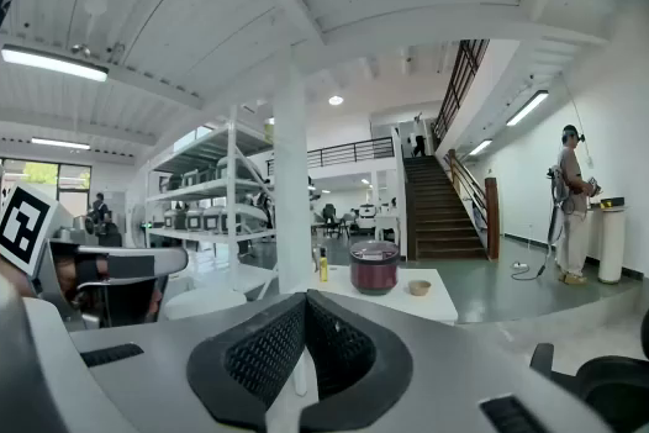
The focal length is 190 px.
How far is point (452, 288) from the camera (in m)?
1.692
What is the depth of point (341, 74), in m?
6.615
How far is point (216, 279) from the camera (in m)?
1.490
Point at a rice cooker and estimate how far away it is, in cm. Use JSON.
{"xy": [374, 268], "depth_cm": 78.0}
